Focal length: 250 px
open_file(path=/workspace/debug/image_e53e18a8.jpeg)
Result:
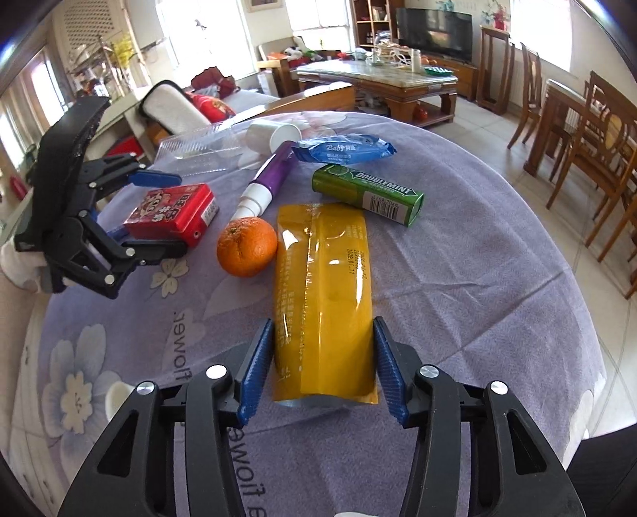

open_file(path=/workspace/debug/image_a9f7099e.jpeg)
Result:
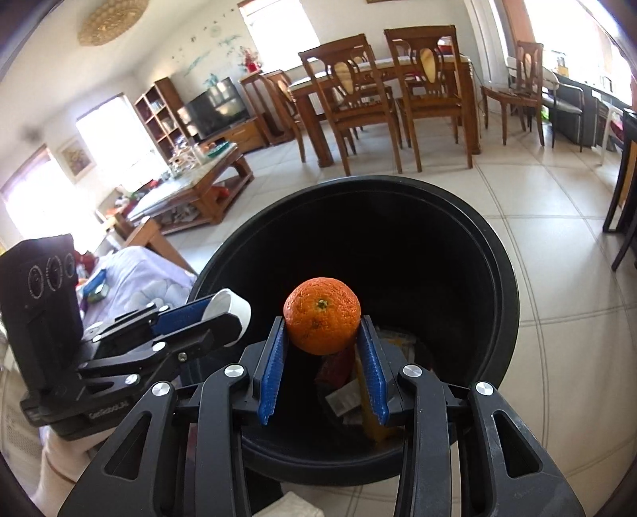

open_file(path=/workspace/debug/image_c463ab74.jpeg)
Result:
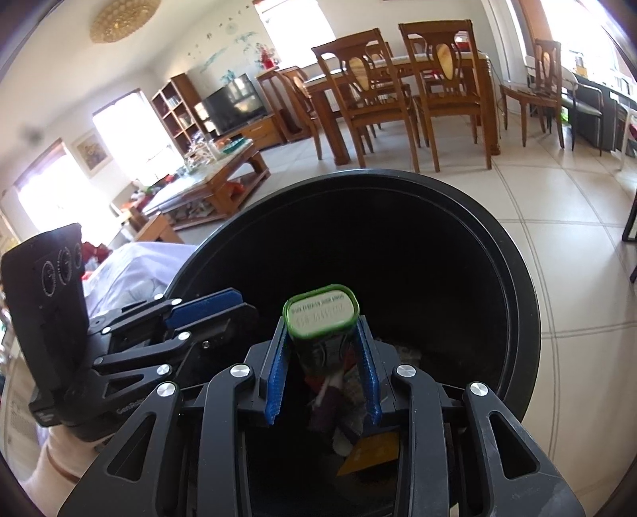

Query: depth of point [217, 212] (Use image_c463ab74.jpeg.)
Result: roughly 208.9 centimetres
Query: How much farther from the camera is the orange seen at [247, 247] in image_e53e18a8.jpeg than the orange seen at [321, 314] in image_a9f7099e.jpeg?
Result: 2.1 centimetres
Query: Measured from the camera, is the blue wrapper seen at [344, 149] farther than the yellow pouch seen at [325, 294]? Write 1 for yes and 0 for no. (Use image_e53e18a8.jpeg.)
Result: 1
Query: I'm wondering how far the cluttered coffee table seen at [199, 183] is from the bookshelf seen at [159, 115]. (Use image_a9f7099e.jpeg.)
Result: roughly 294.9 centimetres
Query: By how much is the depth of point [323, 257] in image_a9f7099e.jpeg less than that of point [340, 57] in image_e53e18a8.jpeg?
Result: 166.1 centimetres
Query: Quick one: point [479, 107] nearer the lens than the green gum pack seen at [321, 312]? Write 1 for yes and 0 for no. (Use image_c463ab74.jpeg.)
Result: 0
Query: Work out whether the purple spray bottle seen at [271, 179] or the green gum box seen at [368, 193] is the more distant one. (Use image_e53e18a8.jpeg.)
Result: the purple spray bottle
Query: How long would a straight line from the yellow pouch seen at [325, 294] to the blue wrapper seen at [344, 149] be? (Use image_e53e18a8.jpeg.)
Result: roughly 12.7 centimetres
